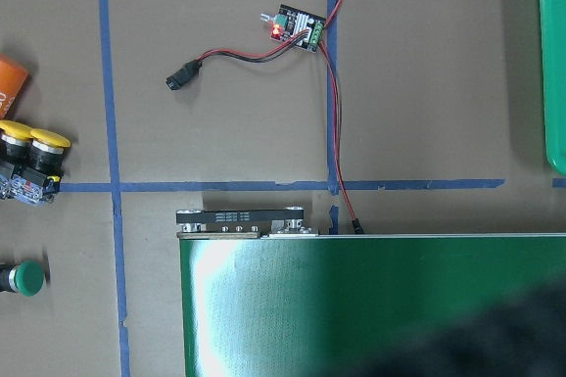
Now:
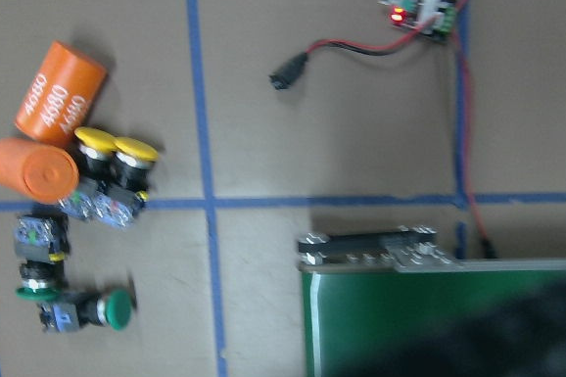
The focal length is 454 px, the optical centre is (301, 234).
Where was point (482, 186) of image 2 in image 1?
[351, 174]
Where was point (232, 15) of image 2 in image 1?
[137, 28]
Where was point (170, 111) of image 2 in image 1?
[84, 106]
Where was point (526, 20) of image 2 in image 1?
[381, 36]
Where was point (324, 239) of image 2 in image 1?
[200, 211]
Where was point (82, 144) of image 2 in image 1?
[3, 134]
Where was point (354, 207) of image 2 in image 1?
[241, 191]
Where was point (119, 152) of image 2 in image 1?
[35, 140]
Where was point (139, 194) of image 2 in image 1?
[51, 177]
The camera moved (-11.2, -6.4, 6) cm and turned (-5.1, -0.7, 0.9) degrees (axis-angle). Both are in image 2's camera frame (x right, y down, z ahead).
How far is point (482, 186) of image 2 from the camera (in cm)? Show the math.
Same point in image 1: (351, 174)
Lens distortion: small
Without the rotation = (351, 174) rotated by (5.1, 0.7, -0.9) degrees = (356, 131)
Disparity in x = 356 - 482 = -126 px
Pixels from centre = 356 - 301 = 55 px
Depth = (focal length * move right - pixels from centre * move ahead) / disparity = (454 * (-11.2) - 55 * 6) / (-126) = (-5084.8 - 330) / (-126) = -5414.8 / (-126) = 43.0 cm
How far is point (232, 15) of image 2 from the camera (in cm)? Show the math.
Same point in image 1: (137, 28)
Lens distortion: small
Without the rotation = (137, 28) rotated by (5.1, 0.7, -0.9) degrees = (132, -19)
Disparity in x = 132 - 232 = -100 px
Pixels from centre = 132 - 301 = -169 px
Depth = (focal length * move right - pixels from centre * move ahead) / disparity = (454 * (-11.2) - (-169) * 6) / (-100) = (-5084.8 - (-1014)) / (-100) = -4070.8 / (-100) = 40.7 cm
